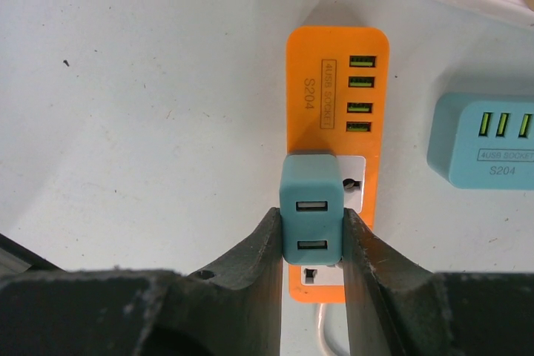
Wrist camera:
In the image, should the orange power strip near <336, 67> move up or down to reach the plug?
down

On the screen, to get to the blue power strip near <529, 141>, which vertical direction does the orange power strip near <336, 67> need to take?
down

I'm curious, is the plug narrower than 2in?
yep

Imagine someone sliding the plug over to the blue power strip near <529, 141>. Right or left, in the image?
right

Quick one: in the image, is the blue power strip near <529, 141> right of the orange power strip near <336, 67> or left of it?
right

